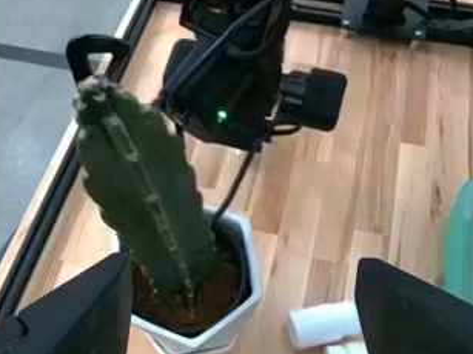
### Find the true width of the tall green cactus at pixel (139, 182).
6.3 cm.

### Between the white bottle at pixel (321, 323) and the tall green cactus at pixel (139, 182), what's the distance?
30.6 cm.

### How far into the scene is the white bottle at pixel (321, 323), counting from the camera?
52.1 cm.

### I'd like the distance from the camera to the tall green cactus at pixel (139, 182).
30.1 cm.

